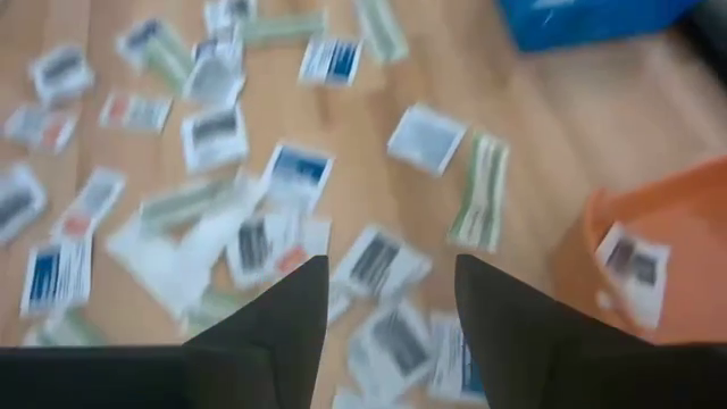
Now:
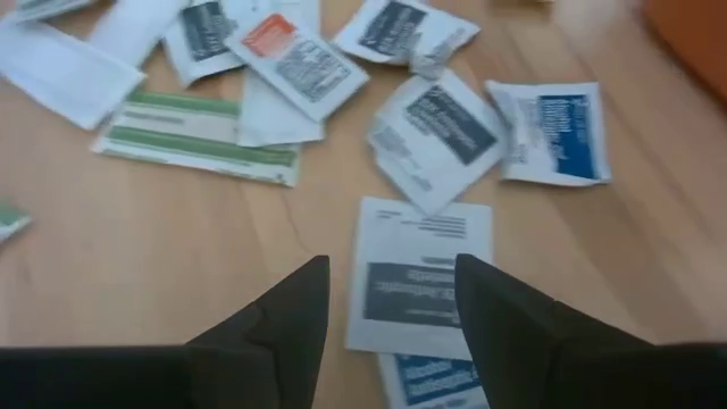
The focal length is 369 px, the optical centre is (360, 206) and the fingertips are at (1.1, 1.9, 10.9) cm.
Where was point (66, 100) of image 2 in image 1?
[167, 291]
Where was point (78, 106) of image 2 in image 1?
[174, 297]
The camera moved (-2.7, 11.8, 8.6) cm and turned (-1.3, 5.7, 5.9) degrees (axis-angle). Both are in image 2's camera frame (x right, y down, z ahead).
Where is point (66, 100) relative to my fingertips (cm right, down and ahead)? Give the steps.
In image 1: (167, 291)
Lens distortion: small
With the camera's turn undone = (167, 291) rotated by (1.3, -5.7, -5.9) degrees = (129, 309)
Disparity in y = 309 − 100 = 209 px
Pixels from centre = 309 − 206 = 103 px
Depth = (focal length × move down − pixels from centre × move ahead) / disparity = (369 × 11.8 − 103 × 8.6) / 209 = (4354.2 − 885.8) / 209 = 3468.4 / 209 = 16.6 cm
Right of the camera ≈ -13.4 cm
Down from the camera ≈ -4.8 cm
From the fingertips = (right, down, depth) − fingertips = (-13.4, -4.8, 16.6) − (1.1, 1.9, 10.9) = (-14.5, -6.7, 5.7) cm
Between the fingers? no
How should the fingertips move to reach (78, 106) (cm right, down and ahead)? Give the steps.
In image 1: (174, 297)
Lens distortion: small
With the camera's turn undone = (174, 297) rotated by (1.3, -5.7, -5.9) degrees = (138, 315)
Disparity in y = 315 − 106 = 209 px
Pixels from centre = 315 − 206 = 109 px
Depth = (focal length × move down − pixels from centre × move ahead) / disparity = (369 × 11.8 − 109 × 8.6) / 209 = (4354.2 − 937.4) / 209 = 3416.8 / 209 = 16.3 cm
Right of the camera ≈ -12.6 cm
Down from the camera ≈ -4.5 cm
From the fingertips = (right, down, depth) − fingertips = (-12.6, -4.5, 16.3) − (1.1, 1.9, 10.9) = (-13.7, -6.4, 5.4) cm
Between the fingers? no
